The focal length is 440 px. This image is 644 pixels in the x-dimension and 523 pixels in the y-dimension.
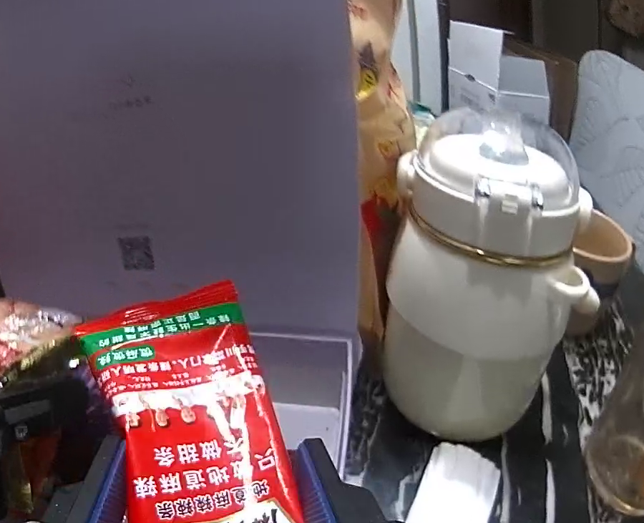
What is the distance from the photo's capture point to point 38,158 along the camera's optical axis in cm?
19.2

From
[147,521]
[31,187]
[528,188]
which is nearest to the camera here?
[147,521]

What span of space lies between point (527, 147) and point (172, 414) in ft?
0.57

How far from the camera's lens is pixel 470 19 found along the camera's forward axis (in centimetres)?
299.5

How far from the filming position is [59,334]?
0.14 m

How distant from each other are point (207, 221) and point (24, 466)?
0.434 feet

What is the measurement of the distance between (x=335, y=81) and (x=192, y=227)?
9.4cm

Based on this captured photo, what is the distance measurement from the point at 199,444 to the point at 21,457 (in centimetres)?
6.4

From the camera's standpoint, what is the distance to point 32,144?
7.43 inches

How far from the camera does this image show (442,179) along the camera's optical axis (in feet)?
0.57

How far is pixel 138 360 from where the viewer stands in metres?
0.12

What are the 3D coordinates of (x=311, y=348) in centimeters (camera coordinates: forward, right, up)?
(22.1, -0.5, -4.4)

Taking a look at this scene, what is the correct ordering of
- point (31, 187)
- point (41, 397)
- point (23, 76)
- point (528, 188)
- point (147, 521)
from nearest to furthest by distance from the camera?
point (147, 521), point (41, 397), point (528, 188), point (23, 76), point (31, 187)

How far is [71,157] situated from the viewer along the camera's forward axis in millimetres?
190

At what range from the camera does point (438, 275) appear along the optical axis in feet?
0.60

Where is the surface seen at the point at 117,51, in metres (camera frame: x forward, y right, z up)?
(0.168, -0.084, 0.099)

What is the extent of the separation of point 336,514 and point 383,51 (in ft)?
0.54

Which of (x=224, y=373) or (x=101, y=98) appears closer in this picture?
(x=224, y=373)

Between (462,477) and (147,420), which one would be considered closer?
(147,420)

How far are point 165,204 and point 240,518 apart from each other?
148 mm

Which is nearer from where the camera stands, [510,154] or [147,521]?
[147,521]

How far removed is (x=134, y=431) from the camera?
0.333 feet

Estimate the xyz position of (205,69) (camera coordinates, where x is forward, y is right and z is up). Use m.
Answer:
(0.171, -0.045, 0.083)
